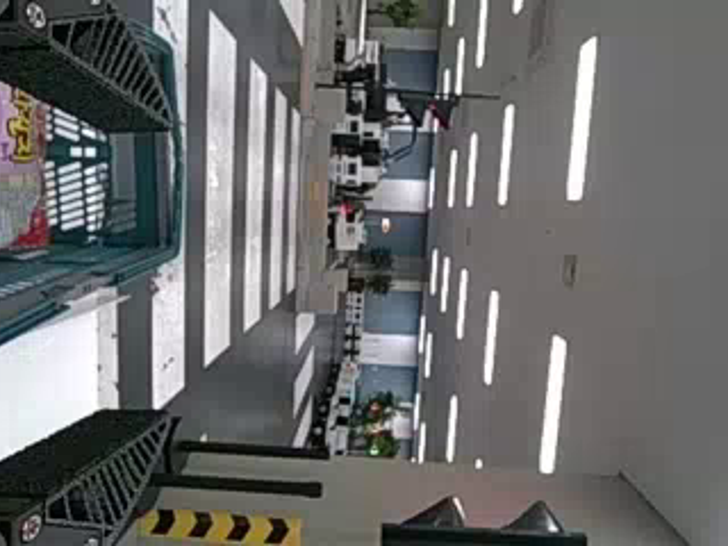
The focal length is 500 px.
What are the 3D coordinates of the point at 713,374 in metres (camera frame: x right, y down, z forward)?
(1.632, 0.474, 2.319)

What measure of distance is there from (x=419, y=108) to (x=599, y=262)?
3.552 meters

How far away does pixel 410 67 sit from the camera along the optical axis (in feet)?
43.010

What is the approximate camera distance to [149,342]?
7.877ft

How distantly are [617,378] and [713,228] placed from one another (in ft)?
4.014

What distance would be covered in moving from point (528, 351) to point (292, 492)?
336.3 centimetres

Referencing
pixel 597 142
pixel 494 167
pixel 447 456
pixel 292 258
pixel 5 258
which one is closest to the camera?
pixel 5 258

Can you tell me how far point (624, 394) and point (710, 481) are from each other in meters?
0.839

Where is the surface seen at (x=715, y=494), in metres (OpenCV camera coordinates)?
(1.597, 1.010, 2.256)

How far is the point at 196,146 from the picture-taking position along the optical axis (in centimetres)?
286.9

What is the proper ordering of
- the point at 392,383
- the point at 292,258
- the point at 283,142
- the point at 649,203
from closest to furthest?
the point at 649,203 < the point at 283,142 < the point at 292,258 < the point at 392,383

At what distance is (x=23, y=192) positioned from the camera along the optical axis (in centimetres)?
41.4

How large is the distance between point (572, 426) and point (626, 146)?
2.128m

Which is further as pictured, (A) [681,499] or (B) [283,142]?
(B) [283,142]

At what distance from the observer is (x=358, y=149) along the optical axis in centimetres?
916.1

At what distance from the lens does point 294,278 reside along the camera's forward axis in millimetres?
6566

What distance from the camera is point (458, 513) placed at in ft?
6.158

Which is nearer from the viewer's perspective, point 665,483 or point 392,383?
point 665,483

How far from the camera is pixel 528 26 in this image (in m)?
5.685

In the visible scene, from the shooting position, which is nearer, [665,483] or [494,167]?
[665,483]

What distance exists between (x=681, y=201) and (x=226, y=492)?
113.35 inches

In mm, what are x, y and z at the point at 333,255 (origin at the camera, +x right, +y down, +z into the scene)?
(-613, -342, 9777)

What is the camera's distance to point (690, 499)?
2.430 m
